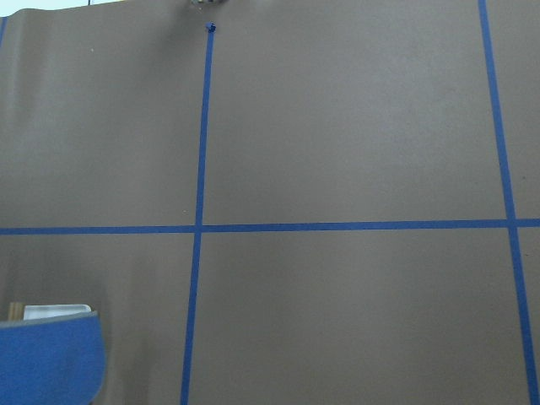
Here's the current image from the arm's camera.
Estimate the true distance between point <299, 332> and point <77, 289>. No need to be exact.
My estimate is 31 cm.
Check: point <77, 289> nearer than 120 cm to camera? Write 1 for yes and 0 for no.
1
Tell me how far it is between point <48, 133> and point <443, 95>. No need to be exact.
Best guess: 59 cm.
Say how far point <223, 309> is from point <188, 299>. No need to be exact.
It's about 5 cm.
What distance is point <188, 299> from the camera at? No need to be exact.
Maybe 51 cm.
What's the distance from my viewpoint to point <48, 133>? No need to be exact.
Point <48, 133> sits about 62 cm away.
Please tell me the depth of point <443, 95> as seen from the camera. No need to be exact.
That's 52 cm.
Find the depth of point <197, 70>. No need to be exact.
It's about 60 cm away.
